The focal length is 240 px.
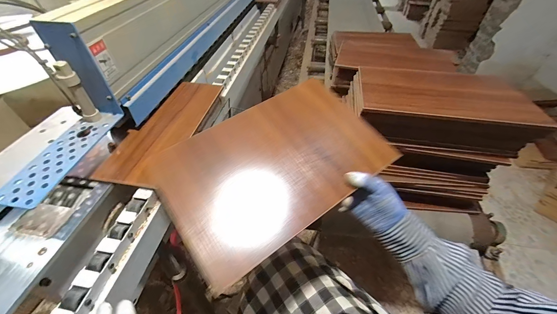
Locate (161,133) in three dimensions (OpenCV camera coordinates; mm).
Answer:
(-265, -53, 555)

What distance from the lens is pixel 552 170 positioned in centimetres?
195.1

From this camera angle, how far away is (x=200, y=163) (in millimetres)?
400

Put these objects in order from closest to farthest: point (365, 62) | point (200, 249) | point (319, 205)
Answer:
point (200, 249) → point (319, 205) → point (365, 62)

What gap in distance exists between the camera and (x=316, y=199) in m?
0.385

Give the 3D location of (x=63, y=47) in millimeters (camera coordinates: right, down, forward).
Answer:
(-366, -187, 418)

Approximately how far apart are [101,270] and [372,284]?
123.7 centimetres

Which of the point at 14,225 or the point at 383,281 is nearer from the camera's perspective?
the point at 14,225

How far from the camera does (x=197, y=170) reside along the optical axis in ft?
1.292

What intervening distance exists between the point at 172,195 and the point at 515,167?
2.699m

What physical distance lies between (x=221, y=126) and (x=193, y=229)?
0.596ft

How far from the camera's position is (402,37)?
112.8cm

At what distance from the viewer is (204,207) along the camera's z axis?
0.364 meters

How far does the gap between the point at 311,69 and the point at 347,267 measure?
3.635ft

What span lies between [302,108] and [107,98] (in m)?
0.383

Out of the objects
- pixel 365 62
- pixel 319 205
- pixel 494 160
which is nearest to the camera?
pixel 319 205

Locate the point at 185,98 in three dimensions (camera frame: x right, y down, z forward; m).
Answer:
(-0.241, -0.150, 0.632)

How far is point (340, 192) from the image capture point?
1.297ft

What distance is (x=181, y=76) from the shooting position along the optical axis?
2.322 feet

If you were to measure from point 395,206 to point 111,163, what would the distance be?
540mm

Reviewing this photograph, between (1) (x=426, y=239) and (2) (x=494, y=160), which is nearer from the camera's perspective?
(1) (x=426, y=239)

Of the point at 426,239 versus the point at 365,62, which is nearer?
the point at 426,239

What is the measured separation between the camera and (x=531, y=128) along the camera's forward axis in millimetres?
501
